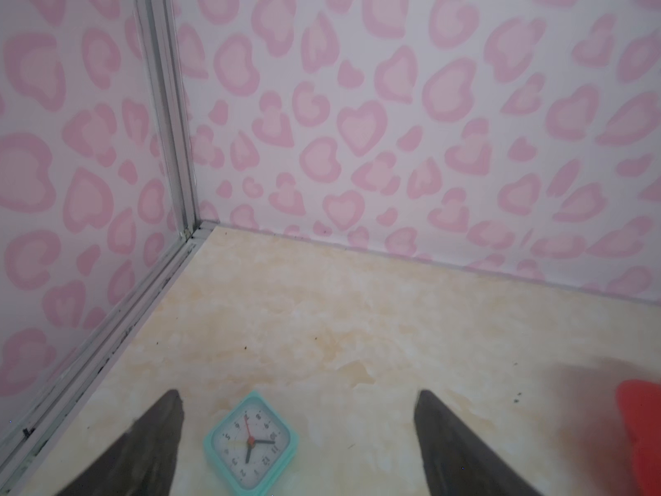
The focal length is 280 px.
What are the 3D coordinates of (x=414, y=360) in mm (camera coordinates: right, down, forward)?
(99, 126, 349)

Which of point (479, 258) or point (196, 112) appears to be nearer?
point (196, 112)

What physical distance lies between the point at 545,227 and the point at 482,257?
0.317 feet

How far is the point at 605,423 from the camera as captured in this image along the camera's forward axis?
330mm

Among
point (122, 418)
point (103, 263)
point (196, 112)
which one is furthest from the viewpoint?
point (196, 112)

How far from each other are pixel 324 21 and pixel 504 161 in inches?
12.39

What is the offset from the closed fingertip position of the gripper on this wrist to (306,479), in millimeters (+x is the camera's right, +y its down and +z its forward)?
(-9, 134, 143)

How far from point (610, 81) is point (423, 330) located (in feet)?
1.209

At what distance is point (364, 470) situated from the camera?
0.825 ft

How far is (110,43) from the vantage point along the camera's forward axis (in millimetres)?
307

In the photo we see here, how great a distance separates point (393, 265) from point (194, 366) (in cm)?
33.3

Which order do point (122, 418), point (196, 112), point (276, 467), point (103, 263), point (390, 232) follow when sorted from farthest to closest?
1. point (390, 232)
2. point (196, 112)
3. point (103, 263)
4. point (122, 418)
5. point (276, 467)

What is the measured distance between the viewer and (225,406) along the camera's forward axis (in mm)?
266

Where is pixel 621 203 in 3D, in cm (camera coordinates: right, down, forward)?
(42.6, -6.2, 46.6)

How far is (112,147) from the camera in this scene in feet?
1.078

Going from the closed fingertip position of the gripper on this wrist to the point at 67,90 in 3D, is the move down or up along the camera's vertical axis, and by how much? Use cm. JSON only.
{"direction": "up", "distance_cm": 20.7}

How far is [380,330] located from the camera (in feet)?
1.229

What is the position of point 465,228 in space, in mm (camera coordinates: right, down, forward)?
(227, -31, 505)

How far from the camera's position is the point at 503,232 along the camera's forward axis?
50.4 centimetres

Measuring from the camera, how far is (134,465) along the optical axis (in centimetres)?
6.3

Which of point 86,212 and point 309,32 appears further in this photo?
point 309,32

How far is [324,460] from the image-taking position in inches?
9.85

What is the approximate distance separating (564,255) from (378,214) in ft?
1.034

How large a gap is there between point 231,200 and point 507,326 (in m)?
0.477

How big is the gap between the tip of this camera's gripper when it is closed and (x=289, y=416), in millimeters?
209

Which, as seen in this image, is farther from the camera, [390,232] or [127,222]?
[390,232]

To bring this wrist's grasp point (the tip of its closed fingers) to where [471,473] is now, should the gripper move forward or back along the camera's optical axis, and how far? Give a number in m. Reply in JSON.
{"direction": "back", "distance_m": 0.025}
